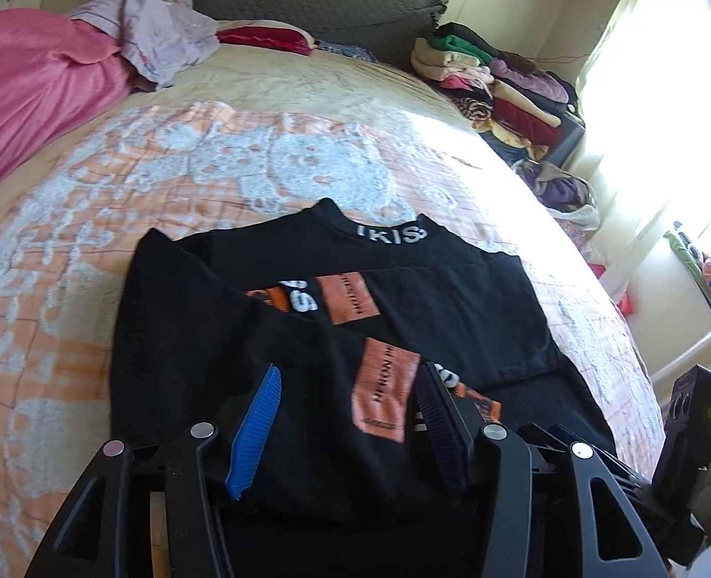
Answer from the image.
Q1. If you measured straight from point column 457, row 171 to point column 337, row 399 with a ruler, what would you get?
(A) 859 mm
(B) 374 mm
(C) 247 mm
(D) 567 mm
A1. D

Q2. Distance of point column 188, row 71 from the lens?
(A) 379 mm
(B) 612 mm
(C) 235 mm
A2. B

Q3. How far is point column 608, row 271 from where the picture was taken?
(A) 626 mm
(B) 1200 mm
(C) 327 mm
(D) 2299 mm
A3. B

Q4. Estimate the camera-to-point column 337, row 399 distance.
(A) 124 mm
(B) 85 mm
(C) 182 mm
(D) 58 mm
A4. C

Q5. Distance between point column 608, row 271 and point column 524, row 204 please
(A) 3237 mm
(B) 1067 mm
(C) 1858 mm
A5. B

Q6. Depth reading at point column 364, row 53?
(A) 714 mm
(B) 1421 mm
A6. B

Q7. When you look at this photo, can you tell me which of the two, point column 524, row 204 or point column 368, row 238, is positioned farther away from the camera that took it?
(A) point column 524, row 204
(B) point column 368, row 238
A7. A

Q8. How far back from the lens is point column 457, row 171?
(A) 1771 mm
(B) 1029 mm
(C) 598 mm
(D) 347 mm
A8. C

